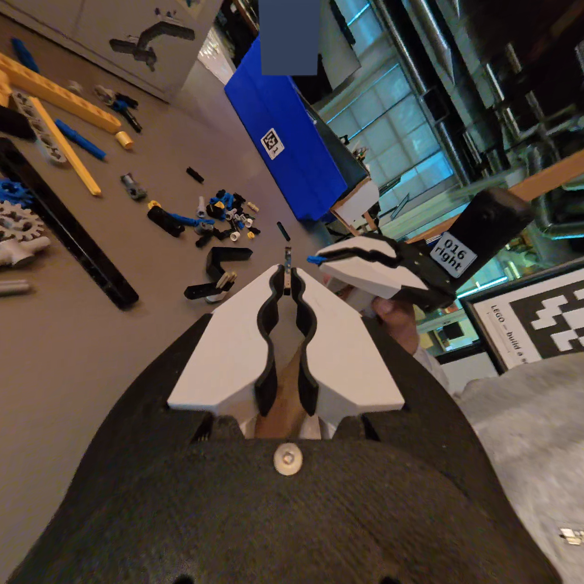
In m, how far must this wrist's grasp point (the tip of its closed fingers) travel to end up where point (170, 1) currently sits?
0.230

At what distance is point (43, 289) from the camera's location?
99 millimetres

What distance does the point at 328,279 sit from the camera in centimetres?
24.5

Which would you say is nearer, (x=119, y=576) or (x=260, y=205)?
(x=119, y=576)

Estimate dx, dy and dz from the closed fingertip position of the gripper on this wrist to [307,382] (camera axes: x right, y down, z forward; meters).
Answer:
(0.005, 0.041, -0.081)

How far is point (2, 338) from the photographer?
0.275 ft

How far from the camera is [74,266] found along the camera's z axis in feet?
0.368

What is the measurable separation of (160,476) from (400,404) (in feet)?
0.187

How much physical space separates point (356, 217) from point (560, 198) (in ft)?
13.109

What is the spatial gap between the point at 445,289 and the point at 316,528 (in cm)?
22.5

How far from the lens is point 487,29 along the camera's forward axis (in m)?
3.167

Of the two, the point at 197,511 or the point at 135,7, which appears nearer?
the point at 197,511

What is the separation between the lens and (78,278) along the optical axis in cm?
11.1

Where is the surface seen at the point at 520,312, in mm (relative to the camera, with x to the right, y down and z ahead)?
(549, 50, 588)

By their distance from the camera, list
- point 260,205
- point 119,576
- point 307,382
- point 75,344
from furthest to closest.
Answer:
1. point 260,205
2. point 75,344
3. point 307,382
4. point 119,576

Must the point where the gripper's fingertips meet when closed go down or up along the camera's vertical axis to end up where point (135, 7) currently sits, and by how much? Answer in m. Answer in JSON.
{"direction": "up", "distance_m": 0.189}

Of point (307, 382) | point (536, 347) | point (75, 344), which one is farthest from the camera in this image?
point (536, 347)

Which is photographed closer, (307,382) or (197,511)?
(197,511)

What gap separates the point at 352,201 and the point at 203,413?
0.465 metres

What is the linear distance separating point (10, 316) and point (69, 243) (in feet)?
0.126

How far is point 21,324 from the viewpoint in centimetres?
8.9

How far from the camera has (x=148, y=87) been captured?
222 mm

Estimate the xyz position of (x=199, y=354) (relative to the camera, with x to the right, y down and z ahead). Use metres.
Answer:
(-0.030, 0.020, 0.078)

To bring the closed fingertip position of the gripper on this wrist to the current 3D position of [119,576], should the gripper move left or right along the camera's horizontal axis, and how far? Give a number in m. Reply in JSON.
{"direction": "left", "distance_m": 0.026}

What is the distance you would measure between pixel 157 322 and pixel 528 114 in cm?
500.5

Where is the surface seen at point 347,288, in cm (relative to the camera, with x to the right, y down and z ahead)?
(5.4, -0.3, 23.7)

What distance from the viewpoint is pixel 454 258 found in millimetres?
241
